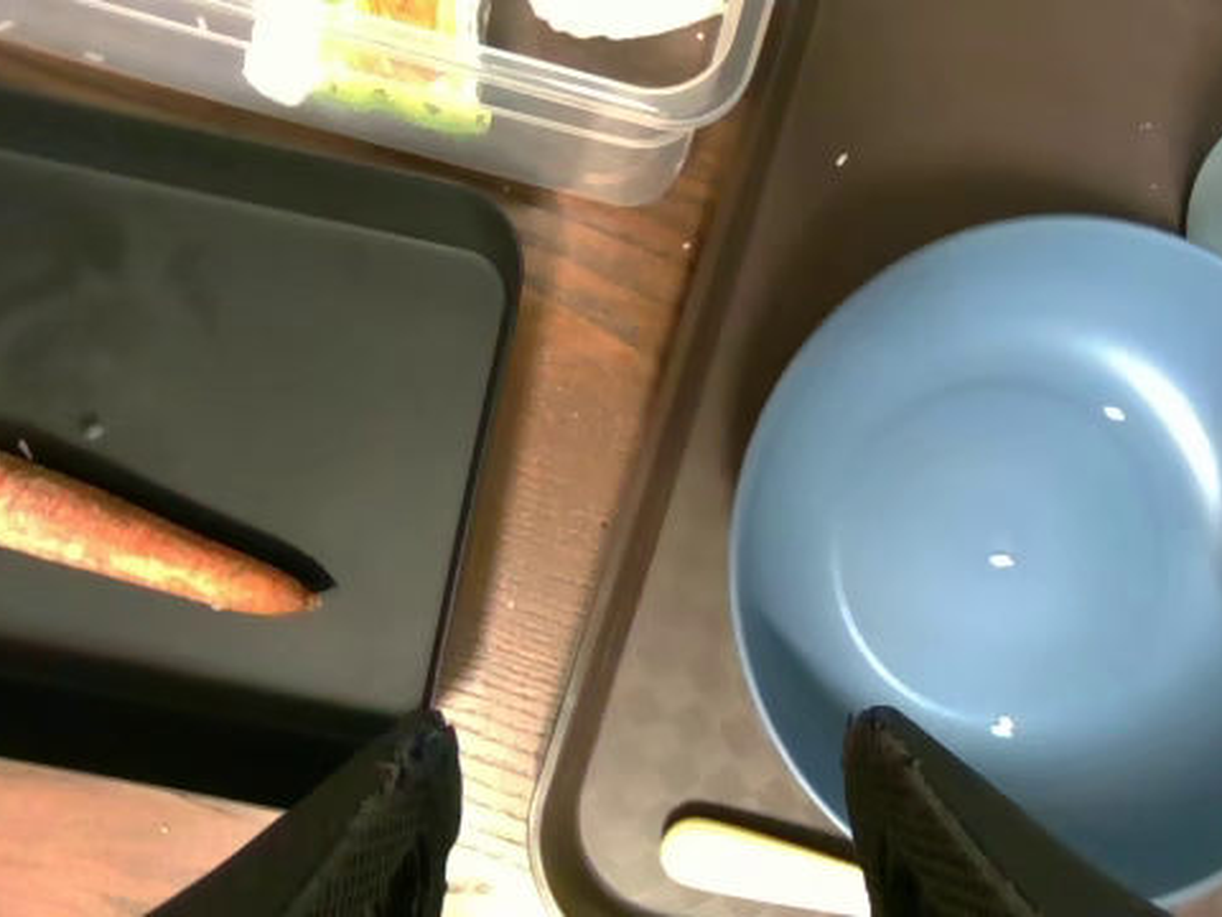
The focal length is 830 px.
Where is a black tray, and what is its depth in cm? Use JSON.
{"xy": [222, 301], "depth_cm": 27.6}
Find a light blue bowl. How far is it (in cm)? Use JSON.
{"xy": [1065, 475], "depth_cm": 28.3}
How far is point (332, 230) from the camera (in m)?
0.278
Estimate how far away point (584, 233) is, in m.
0.284
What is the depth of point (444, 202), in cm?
27.0
